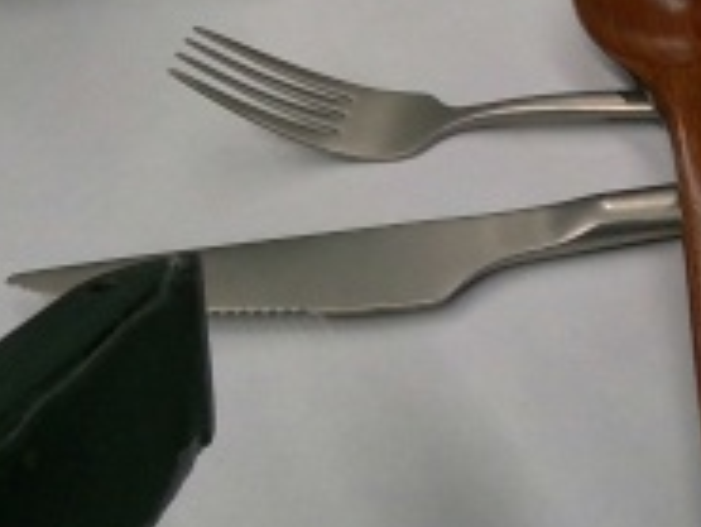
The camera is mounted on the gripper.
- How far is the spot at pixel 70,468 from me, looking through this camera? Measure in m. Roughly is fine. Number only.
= 0.07
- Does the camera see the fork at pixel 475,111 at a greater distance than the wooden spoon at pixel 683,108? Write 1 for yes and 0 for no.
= 1
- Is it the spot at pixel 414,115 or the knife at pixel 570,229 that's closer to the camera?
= knife at pixel 570,229
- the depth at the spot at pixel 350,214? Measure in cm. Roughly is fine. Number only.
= 18
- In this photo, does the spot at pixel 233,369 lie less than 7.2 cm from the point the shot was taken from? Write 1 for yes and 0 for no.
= 0
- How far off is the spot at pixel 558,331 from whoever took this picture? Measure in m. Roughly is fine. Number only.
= 0.15
